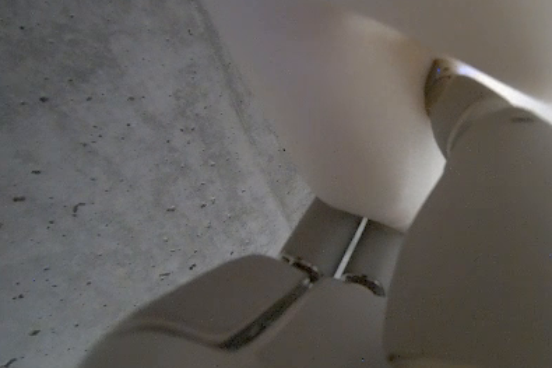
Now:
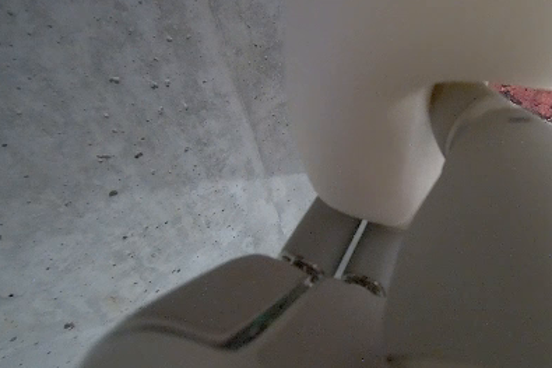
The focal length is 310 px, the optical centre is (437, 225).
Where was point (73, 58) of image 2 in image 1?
[139, 204]
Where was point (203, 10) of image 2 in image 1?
[238, 137]
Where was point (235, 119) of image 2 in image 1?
[272, 219]
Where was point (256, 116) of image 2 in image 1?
[289, 212]
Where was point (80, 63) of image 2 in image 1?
[145, 207]
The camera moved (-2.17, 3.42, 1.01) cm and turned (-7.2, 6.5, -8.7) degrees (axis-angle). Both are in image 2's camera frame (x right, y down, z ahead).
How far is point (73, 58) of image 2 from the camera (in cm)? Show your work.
Same point in image 1: (139, 204)
Lens distortion: small, but non-square pixels can throw off triangulation
Estimated depth ≈ 33.5 cm
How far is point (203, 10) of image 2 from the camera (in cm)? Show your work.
Same point in image 1: (238, 137)
Lens distortion: small, but non-square pixels can throw off triangulation
Estimated depth ≈ 42.9 cm
